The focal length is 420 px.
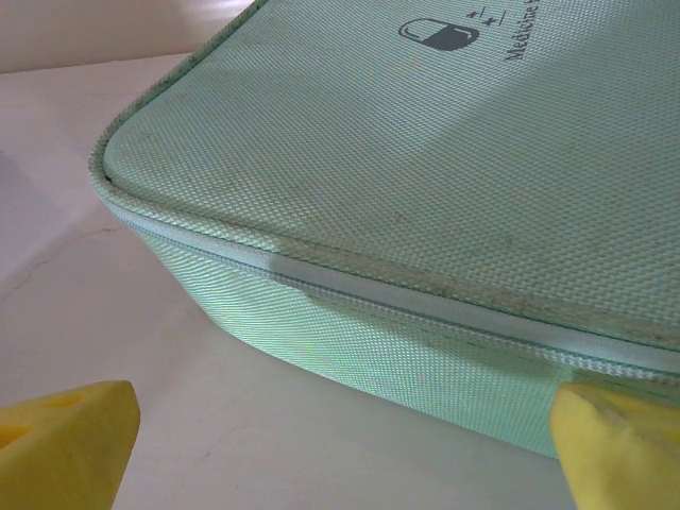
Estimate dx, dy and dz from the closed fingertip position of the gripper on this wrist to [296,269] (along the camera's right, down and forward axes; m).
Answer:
(-0.012, -0.030, 0.015)

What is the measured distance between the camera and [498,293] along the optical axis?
0.294 ft

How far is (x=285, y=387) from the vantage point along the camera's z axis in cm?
17.3

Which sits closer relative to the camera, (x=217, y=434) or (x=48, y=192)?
(x=217, y=434)

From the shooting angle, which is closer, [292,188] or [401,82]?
[292,188]

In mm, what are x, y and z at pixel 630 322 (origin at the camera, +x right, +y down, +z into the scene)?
(56, 13, 80)

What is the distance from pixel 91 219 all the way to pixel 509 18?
26.0cm

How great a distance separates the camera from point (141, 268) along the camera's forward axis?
0.232 meters

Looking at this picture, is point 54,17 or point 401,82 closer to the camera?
point 401,82

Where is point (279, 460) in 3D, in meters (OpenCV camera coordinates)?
(-0.022, 0.077, 0.156)

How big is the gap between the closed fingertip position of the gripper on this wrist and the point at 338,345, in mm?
40

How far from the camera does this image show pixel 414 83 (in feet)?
0.476

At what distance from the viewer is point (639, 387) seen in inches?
3.31

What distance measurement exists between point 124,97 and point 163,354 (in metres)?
0.280

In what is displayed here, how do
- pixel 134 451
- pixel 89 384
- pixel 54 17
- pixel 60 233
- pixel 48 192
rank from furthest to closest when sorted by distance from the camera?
1. pixel 54 17
2. pixel 48 192
3. pixel 60 233
4. pixel 89 384
5. pixel 134 451

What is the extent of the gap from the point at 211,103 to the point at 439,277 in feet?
0.369

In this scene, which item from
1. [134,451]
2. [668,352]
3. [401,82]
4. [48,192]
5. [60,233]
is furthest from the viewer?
[48,192]

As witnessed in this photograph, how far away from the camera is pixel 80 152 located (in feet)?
1.064

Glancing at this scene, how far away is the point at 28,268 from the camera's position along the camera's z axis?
9.83 inches

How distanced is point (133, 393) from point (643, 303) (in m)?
0.110

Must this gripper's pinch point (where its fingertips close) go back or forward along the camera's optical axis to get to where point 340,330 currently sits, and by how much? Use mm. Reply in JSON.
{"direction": "forward", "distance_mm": 31}

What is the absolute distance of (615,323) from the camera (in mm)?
80

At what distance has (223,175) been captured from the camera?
0.421ft

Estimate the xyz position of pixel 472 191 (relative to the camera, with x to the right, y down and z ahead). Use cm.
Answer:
(3.5, -1.6, 10.8)

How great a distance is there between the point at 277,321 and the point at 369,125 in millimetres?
71

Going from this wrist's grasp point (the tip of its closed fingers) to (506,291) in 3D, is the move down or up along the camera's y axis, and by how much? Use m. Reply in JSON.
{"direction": "up", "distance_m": 0.026}

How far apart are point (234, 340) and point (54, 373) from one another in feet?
0.296
